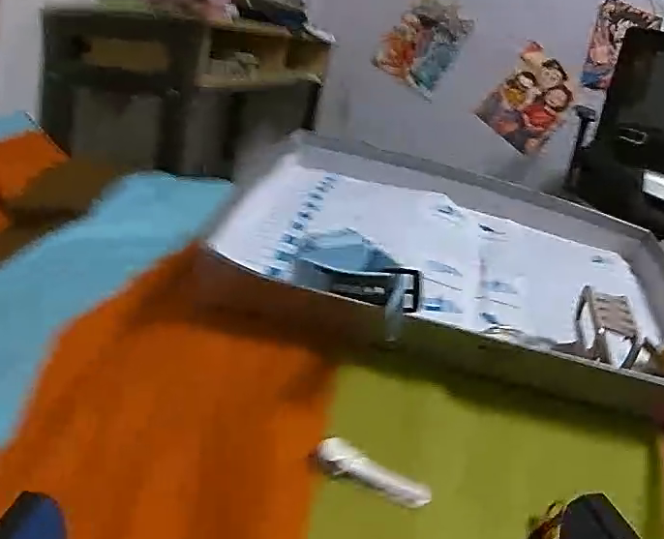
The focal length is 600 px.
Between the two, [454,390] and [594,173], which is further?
[594,173]

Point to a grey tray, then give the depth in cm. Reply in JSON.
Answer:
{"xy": [422, 337], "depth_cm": 32.4}

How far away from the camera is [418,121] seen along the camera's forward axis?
2.173m

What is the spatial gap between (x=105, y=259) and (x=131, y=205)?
0.574ft

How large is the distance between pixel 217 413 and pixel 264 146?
6.873 feet

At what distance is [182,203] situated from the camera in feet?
2.166

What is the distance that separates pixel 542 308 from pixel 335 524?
0.232 meters

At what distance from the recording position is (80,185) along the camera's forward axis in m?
0.745

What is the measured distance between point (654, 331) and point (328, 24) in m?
1.984

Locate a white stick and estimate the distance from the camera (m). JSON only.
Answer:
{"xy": [371, 473], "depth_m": 0.270}

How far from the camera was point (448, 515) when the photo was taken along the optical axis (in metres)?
0.271

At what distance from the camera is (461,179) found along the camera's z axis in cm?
53.7

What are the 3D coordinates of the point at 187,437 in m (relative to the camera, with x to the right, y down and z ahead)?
(-0.074, 0.085, 0.288)

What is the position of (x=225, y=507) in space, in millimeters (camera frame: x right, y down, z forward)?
(-49, 107, 252)

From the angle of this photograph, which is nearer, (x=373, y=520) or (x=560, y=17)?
(x=373, y=520)

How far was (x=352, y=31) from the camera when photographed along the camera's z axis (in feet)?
6.940

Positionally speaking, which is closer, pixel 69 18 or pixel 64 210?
pixel 64 210

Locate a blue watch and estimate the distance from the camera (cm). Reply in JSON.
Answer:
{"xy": [350, 260], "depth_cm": 33.8}

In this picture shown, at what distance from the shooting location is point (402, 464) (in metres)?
0.286

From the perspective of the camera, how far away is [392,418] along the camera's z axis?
30.7 centimetres
